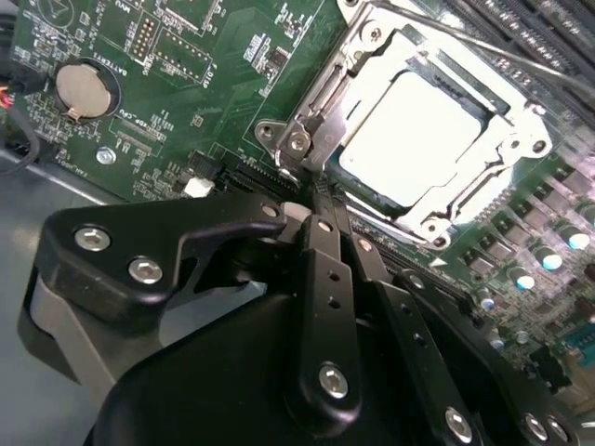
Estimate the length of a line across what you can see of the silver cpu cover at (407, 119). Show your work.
Physical size ≈ 6.0 cm
Edges: (359, 180), (466, 48)
Apparent size = √((466 − 359)² + (180 − 48)²) = 170 px
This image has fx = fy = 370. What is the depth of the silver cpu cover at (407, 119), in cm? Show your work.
Distance = focal length × physical size ÷ apparent size = 370 × 6.0 ÷ 170 = 13.1 cm
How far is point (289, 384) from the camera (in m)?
0.06
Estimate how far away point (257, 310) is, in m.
0.08
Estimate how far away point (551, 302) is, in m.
0.19
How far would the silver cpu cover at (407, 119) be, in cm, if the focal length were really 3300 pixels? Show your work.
Distance = focal length × physical size ÷ apparent size = 3300 × 6.0 ÷ 170 = 116.5 cm
